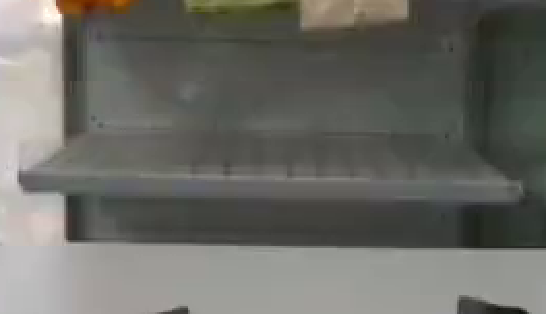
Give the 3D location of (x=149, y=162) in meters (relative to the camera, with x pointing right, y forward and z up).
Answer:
(-0.229, 1.307, -0.010)

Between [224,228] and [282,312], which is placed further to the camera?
[224,228]

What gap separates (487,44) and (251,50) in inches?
20.75

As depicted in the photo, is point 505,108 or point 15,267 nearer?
point 15,267

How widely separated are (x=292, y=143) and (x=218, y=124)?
0.699ft

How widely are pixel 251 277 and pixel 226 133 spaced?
97.6 cm

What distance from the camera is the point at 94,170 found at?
1.249 m

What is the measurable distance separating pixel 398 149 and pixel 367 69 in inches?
8.90

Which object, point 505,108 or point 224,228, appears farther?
point 224,228

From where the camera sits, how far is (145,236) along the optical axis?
1.620 m

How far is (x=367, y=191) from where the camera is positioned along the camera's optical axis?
121.9cm

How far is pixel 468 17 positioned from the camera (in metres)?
1.527

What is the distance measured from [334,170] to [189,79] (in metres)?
0.473

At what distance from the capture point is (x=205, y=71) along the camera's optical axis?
1.577 metres

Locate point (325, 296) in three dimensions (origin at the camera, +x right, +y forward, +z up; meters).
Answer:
(0.045, 0.572, -0.117)

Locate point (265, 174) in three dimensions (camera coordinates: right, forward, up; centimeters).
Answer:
(-1.1, 124.2, -3.2)

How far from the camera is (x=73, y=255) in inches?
25.78

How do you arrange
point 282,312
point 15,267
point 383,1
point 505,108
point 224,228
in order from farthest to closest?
point 224,228 → point 505,108 → point 383,1 → point 15,267 → point 282,312

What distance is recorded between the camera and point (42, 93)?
162.4 centimetres

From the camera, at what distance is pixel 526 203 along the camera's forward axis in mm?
1258

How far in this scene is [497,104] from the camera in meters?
1.445

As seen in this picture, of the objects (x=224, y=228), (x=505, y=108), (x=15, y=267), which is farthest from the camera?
(x=224, y=228)

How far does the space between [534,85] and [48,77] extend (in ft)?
3.498
